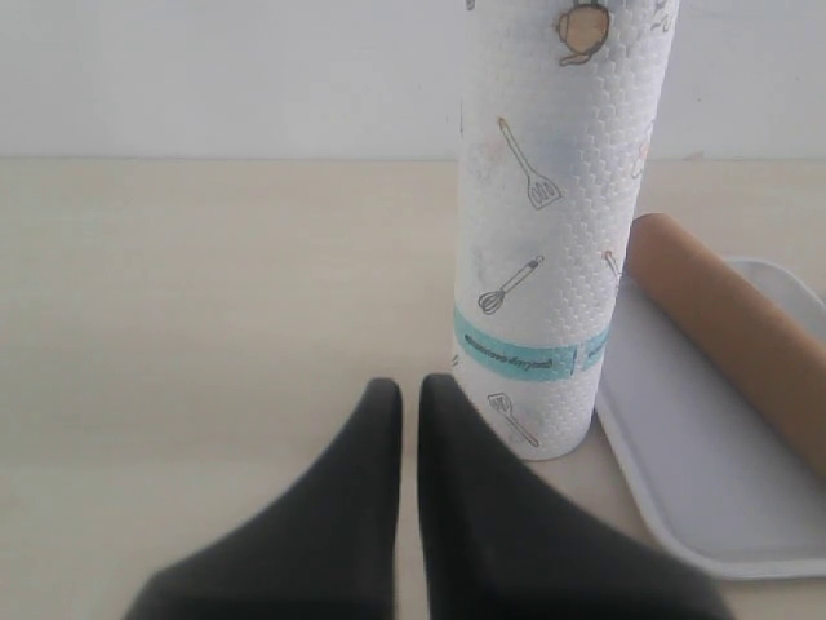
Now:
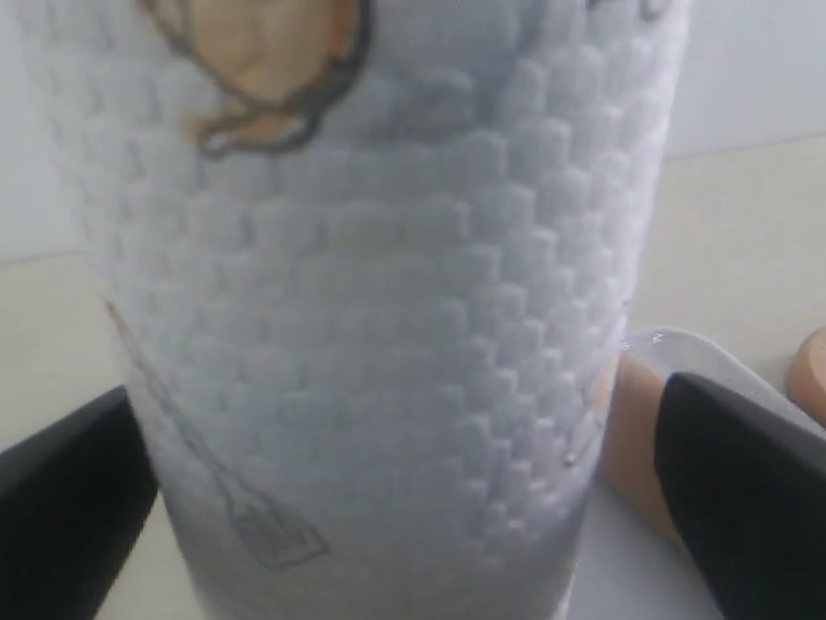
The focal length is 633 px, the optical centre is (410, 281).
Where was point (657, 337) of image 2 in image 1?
[751, 265]
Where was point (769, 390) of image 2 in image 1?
[821, 305]
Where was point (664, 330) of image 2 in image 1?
[758, 262]
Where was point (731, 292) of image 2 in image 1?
out of view
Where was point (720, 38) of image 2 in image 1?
out of view
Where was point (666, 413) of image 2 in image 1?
on the gripper
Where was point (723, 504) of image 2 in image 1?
on the gripper
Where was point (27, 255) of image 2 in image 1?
[334, 157]
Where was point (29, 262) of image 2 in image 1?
[334, 162]
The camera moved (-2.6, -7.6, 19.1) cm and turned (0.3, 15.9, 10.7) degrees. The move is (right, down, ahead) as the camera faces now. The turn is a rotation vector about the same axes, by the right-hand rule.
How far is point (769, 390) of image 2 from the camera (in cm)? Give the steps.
In image 1: (821, 305)
Lens distortion: small
With the camera's turn undone = (821, 305) rotated by (-0.3, -15.9, -10.7) degrees = (603, 253)
Shift in x = 603 - 769 = -166 px
Pixels from centre = 603 - 410 = 193 px
Depth = (focal length * move right - pixels from centre * move ahead) / shift = (633 * (-2.6) - 193 * 19.1) / (-166) = (-1645.8 - 3686.3) / (-166) = -5332.1 / (-166) = 32.1 cm
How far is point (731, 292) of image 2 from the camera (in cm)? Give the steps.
In image 1: out of view, so can't triangulate
Depth ≈ 40.6 cm
